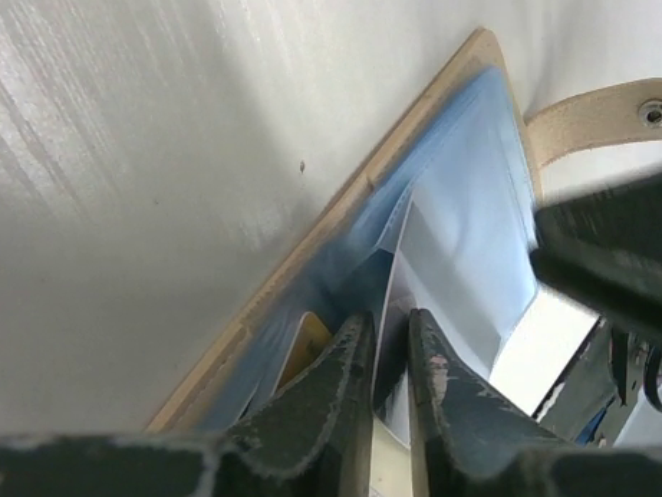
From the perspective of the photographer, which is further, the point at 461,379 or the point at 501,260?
the point at 501,260

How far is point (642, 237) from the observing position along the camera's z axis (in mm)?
130

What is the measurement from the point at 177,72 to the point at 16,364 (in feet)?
0.17

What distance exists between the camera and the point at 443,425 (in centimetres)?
7.8

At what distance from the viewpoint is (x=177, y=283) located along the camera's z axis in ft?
0.38

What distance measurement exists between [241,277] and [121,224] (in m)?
0.03

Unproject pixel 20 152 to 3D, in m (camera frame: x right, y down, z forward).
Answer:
(-0.043, -0.014, 0.092)

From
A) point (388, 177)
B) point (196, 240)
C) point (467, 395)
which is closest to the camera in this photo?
point (467, 395)

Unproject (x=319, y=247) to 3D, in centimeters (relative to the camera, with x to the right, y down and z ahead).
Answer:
(-0.2, 0.0, 13.6)

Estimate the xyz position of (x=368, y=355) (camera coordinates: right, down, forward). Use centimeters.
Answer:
(0.7, 2.0, 11.7)

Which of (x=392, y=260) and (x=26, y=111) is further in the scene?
(x=392, y=260)

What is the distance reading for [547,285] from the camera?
0.15 meters

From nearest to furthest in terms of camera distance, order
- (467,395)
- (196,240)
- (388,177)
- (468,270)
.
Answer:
(467,395), (196,240), (388,177), (468,270)

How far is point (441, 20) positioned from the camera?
149 mm

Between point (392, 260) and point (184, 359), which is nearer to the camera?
point (184, 359)

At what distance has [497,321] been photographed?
7.68 inches

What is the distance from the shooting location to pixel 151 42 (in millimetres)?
101

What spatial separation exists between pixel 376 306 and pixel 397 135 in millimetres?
41

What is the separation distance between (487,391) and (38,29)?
0.267 ft

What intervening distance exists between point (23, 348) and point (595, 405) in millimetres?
298

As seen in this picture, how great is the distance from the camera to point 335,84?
13.0 cm

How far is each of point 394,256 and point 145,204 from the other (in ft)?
0.20

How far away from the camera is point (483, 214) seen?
17.3cm
